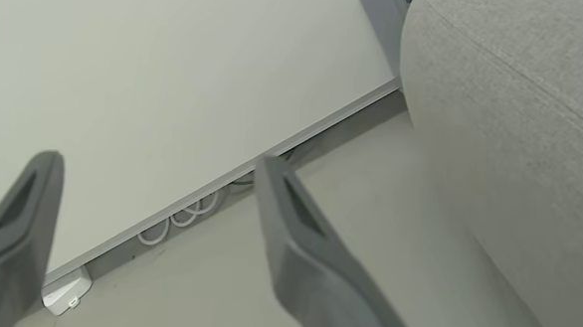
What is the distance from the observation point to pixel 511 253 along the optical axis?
1.287ft

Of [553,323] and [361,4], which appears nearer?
[553,323]

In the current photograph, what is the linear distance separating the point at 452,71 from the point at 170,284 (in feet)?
1.91

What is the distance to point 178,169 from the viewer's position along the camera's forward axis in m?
0.77

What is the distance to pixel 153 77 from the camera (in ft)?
2.19

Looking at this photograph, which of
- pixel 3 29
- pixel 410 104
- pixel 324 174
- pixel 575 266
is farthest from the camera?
pixel 324 174

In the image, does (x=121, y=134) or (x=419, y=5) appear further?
(x=121, y=134)

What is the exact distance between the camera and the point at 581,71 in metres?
0.29

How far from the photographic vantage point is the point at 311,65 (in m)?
0.74

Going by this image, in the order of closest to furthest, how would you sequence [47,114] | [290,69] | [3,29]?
[3,29], [47,114], [290,69]

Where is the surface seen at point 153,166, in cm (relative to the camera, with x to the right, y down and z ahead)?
(-21.7, 0.5, 75.0)

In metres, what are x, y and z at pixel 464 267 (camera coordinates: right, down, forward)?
(0.192, 0.120, 0.629)

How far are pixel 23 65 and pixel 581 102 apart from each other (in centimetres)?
60.0

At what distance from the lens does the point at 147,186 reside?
76.6 centimetres

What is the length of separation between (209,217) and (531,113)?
643mm

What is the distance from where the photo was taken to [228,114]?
739 millimetres

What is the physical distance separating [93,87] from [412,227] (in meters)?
0.47

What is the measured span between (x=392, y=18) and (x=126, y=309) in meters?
0.61

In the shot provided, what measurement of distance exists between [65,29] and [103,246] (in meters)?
0.40

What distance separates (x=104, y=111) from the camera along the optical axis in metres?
0.67

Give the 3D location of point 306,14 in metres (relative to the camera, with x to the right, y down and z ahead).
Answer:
(0.019, -0.206, 0.687)

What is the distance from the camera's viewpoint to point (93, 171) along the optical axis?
0.72m

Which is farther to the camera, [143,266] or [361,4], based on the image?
[143,266]
